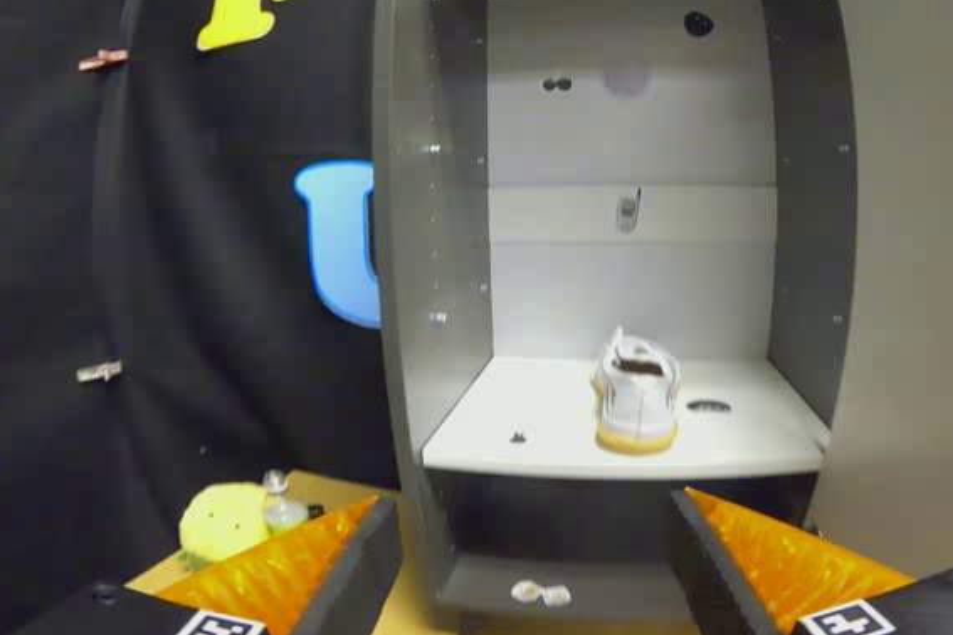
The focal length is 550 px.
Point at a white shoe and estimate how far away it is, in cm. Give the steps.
Position in the image: (637, 372)
Endpoints: (595, 390), (678, 390)
Apparent span = 678 - 595 = 83 px
Physical span ~ 6.7 cm
Depth = focal length * physical span / apparent span = 550 * 6.7 / 83 = 44.4 cm
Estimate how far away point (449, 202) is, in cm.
50.7
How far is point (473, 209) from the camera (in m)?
0.595
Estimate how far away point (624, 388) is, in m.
0.424
